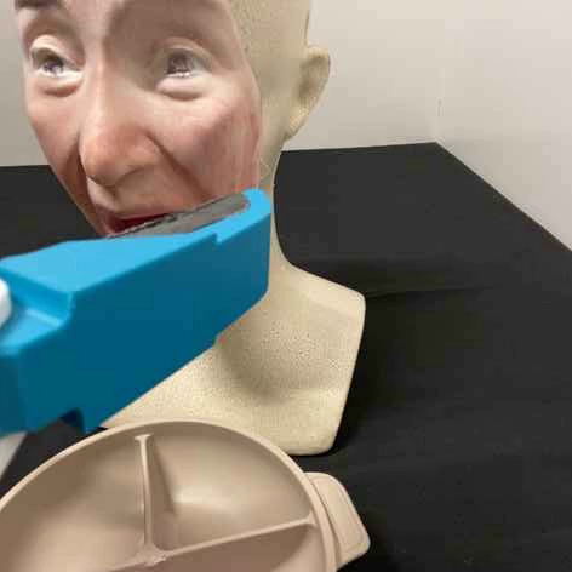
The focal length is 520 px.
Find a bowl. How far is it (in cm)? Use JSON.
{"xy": [233, 485], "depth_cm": 31.9}
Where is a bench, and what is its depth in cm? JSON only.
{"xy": [464, 339], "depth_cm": 45.8}
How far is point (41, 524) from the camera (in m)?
0.297
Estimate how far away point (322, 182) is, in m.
0.820
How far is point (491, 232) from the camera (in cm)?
63.6
